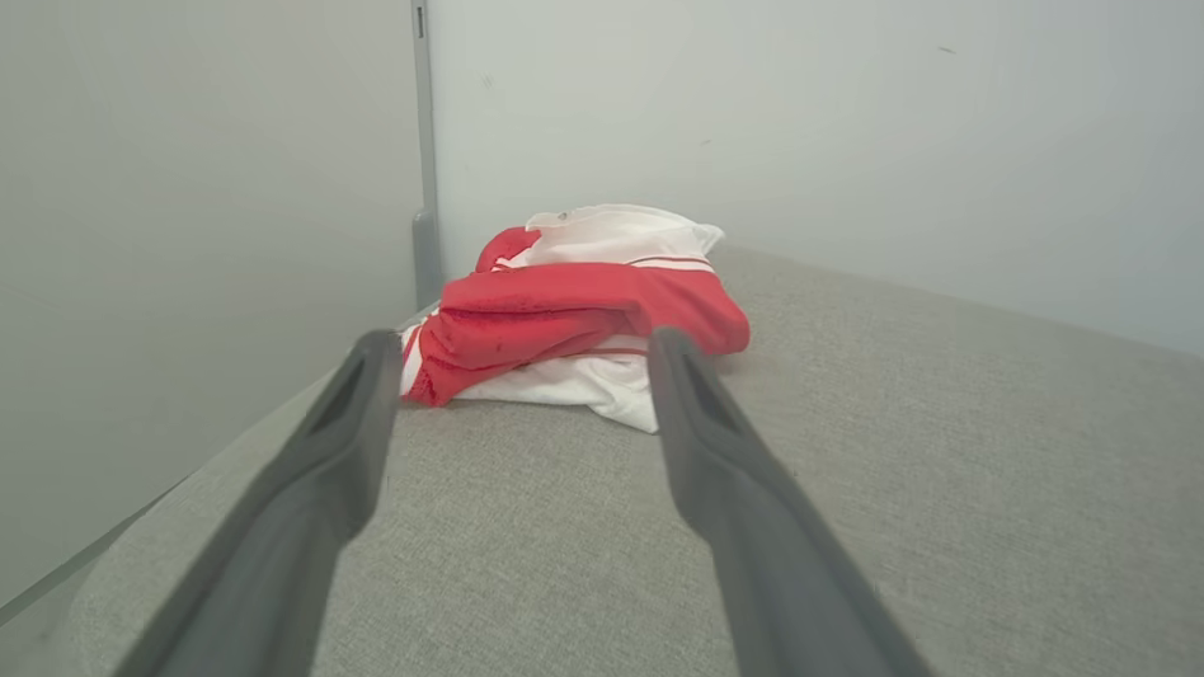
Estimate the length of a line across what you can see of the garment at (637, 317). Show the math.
Actual span ≈ 16.5 cm
Edge pixels: (444, 294), (749, 331)
Span in the image = √((749 - 444)² + (331 - 294)²) = 307 px
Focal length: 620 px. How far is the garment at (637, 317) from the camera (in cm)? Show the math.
Distance from the camera = focal length × actual span / span in the image = 620 × 16.5 / 307 = 33.3 cm
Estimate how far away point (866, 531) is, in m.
0.262
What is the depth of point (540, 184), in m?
0.845
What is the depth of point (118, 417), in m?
0.606
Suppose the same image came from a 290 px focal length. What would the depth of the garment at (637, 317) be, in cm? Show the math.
Distance from the camera = focal length × actual span / span in the image = 290 × 16.5 / 307 = 15.6 cm
